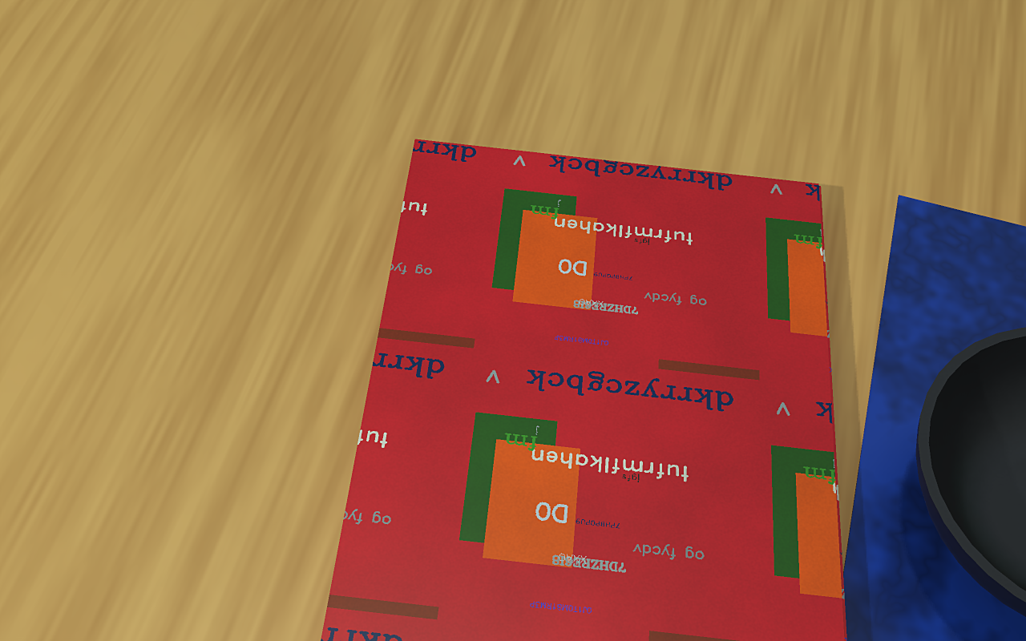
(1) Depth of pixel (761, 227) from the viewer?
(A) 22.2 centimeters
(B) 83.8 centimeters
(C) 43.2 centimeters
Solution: (C) 43.2 centimeters
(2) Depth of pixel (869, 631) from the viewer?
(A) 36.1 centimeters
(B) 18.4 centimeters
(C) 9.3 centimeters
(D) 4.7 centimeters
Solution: (A) 36.1 centimeters
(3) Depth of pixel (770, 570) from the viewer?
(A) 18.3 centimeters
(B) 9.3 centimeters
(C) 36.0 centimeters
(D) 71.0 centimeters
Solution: (C) 36.0 centimeters
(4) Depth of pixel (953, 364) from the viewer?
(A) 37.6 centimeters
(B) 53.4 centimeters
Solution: (A) 37.6 centimeters
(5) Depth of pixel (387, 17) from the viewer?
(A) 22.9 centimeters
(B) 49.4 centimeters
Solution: (B) 49.4 centimeters
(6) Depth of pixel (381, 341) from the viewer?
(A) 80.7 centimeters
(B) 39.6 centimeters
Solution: (B) 39.6 centimeters
